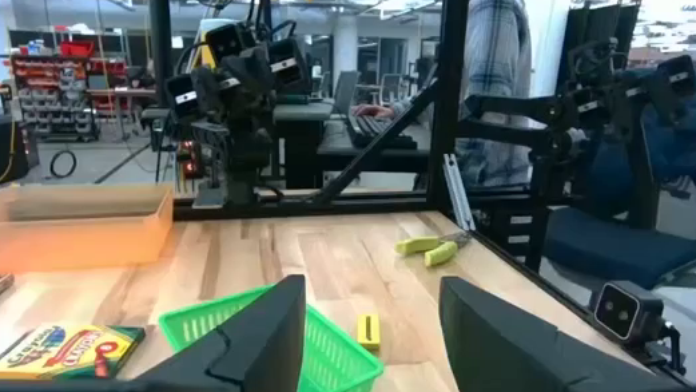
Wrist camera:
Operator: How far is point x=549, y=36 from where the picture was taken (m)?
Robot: Approximately 3.087 m.
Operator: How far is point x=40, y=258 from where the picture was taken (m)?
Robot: Approximately 0.503 m.
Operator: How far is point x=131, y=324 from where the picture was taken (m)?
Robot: Approximately 0.417 m.
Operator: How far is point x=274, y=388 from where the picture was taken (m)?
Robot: Approximately 0.073 m.
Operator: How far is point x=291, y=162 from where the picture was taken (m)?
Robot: Approximately 1.070 m.
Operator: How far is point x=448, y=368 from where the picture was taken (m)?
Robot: Approximately 0.378 m.
